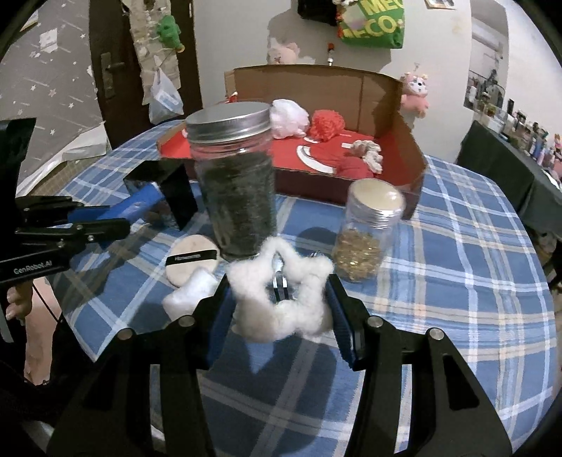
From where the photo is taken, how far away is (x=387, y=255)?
0.625 ft

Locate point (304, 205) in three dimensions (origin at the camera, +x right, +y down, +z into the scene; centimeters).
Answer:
(2.9, -2.1, 24.3)

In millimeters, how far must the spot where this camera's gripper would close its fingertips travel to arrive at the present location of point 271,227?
59

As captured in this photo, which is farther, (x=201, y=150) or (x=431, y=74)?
(x=431, y=74)

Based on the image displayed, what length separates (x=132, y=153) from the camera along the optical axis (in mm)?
407

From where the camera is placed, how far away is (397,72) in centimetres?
82.7

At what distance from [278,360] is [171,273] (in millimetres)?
113

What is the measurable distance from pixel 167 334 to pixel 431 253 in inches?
9.24

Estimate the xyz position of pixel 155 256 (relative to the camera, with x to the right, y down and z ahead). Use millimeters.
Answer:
(-127, 33, 196)

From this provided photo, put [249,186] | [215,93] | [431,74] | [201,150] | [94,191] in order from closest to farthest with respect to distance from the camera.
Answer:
[201,150] < [249,186] < [94,191] < [431,74] < [215,93]

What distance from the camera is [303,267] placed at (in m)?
0.12

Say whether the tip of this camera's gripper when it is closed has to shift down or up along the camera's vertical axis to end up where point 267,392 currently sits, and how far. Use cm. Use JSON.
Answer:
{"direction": "down", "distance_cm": 7.4}

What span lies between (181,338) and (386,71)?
1326mm

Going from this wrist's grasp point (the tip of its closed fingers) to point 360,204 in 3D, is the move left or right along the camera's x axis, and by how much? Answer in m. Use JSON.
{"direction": "right", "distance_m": 0.050}

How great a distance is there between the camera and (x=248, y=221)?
15.8 centimetres

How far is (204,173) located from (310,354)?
0.14 metres

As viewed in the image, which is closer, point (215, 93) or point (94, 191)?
point (94, 191)

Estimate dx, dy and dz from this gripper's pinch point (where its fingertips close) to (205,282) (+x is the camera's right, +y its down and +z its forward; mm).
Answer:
(-57, 7, 24)

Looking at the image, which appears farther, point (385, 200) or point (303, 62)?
point (303, 62)

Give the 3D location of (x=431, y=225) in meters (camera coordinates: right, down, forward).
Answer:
(0.183, 0.002, 0.216)

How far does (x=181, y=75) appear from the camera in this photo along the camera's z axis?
108.9cm

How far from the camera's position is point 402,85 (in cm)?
28.6

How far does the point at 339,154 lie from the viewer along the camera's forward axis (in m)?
0.34

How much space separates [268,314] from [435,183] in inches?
13.30

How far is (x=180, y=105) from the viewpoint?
1.00 metres

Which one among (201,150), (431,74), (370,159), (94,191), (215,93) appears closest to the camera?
(201,150)

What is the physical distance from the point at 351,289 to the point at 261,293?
9.5 cm
